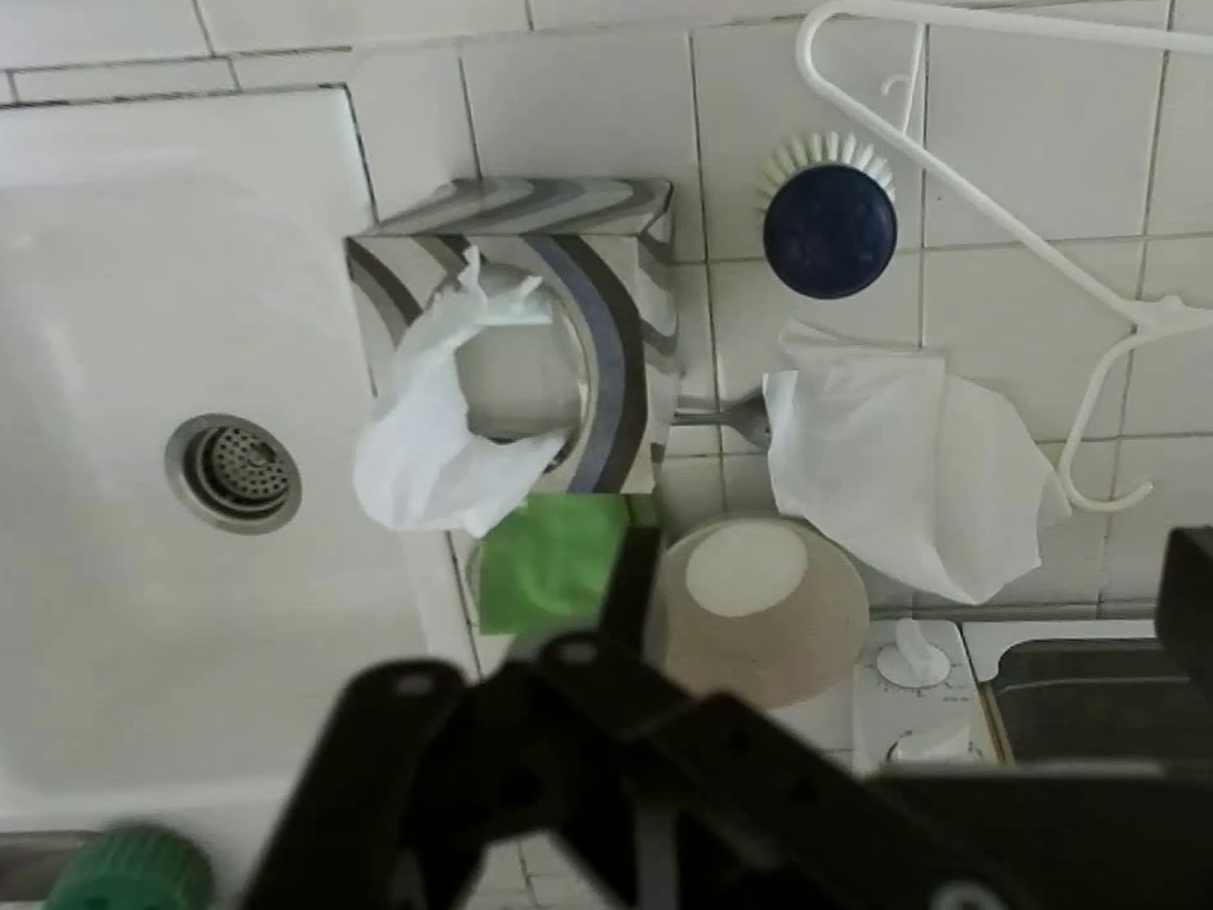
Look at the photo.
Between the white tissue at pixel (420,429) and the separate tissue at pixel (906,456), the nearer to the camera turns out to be the white tissue.
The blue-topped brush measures 57 mm across.
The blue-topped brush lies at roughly 400 mm from the camera.
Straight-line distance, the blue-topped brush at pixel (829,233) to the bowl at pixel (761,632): 255 mm.
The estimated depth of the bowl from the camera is 554 mm.
